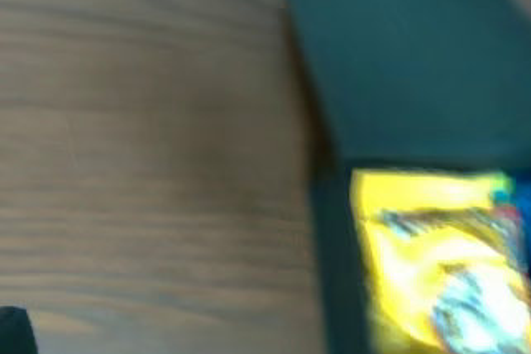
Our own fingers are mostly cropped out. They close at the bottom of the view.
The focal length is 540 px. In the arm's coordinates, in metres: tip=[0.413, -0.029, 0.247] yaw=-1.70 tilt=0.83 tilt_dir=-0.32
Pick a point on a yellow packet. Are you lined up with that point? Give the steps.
Yellow packet: at (452, 313)
Spot straight below the gripper: (195, 342)
Error right in the image ≈ 0.130 m
Error up in the image ≈ 0.015 m
Image right, in the arm's axes = (cos(yaw), sin(yaw)) = (cos(-1.70), sin(-1.70)) = (-0.129, -0.992)
Image up, in the arm's axes = (-sin(yaw), cos(yaw)) = (0.992, -0.129)
Move = error right × image right + error up × image up = 0.130 × (-0.129, -0.992) + 0.015 × (0.992, -0.129) = (-0.002, -0.131) m
Target = tip + move = (0.413, -0.029) + (-0.002, -0.131) = (0.411, -0.160) m
Length of the move = √((-0.002)² + (-0.131)²) = 0.131 m
Lined up (within 0.02 m)? 0.131 ≥ 0.02, so no
